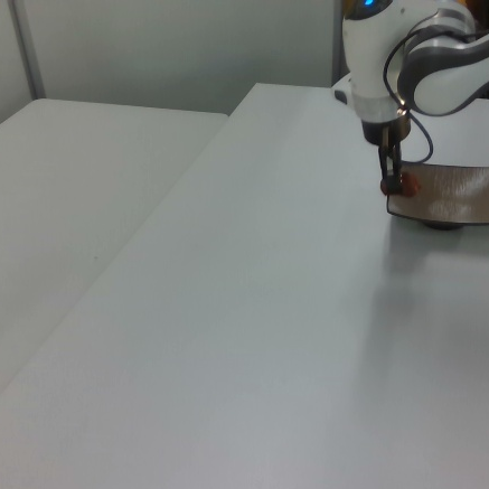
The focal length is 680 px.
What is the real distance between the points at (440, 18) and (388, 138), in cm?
20.4
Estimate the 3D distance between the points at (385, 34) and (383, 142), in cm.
19.3
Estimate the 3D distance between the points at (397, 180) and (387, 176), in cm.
3.2
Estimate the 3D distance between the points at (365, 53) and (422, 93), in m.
0.12
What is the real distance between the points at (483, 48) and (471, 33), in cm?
9.7
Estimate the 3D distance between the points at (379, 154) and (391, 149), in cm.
3.6
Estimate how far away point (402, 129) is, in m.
1.07
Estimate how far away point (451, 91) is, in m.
0.88
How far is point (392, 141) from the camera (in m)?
1.08
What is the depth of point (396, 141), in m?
1.08
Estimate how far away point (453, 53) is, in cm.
87.1
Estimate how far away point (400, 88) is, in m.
0.93
